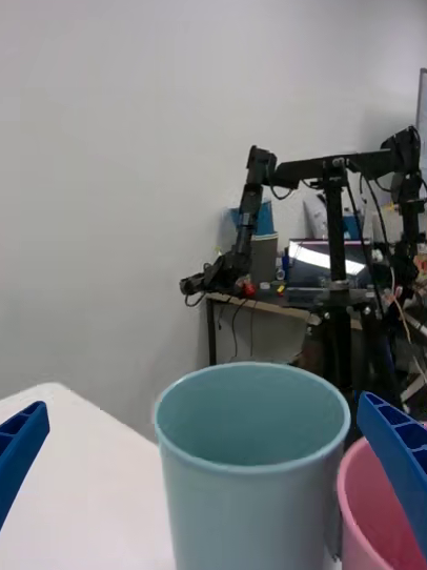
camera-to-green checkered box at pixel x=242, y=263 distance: Not in frame.
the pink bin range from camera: 1 ft.
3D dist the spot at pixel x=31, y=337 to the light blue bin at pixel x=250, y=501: 4 ft.
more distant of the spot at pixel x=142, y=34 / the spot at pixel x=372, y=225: The spot at pixel x=372, y=225.
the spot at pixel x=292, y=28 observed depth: 7 ft.
